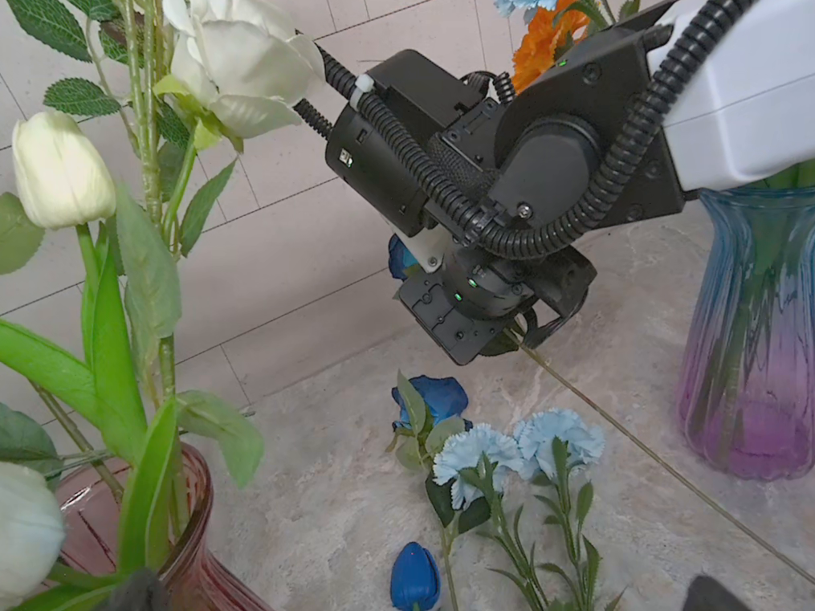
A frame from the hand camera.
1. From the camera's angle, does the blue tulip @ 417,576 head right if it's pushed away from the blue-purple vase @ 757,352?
No
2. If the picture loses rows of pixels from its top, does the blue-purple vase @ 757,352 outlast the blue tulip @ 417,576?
No
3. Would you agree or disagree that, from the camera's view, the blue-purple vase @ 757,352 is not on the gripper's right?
Disagree
